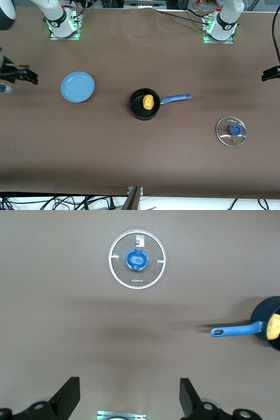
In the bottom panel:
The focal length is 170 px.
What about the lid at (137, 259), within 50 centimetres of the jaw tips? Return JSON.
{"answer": true}
